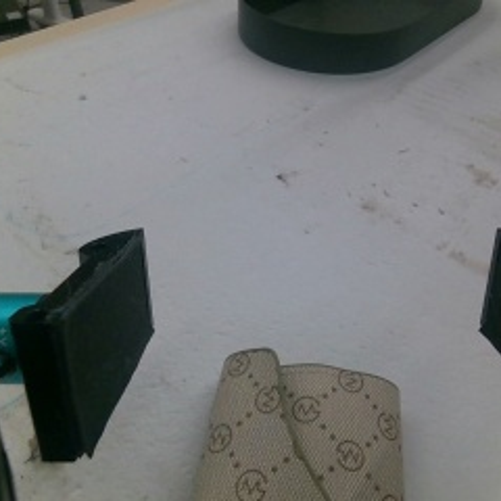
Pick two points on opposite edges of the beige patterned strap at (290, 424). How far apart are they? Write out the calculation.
Actual size ≈ 5.9 cm
Edge pixels: (211, 424), (399, 424)
Size in the image = 399 − 211 = 188 px
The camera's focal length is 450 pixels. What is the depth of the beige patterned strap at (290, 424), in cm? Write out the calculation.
Depth = focal length × actual size / size in the image = 450 × 5.9 / 188 = 14.1 cm
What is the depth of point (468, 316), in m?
0.196
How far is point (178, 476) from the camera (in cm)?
14.8
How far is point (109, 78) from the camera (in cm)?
32.7
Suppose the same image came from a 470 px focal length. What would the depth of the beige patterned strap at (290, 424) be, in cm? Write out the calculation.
Depth = focal length × actual size / size in the image = 470 × 5.9 / 188 = 14.8 cm
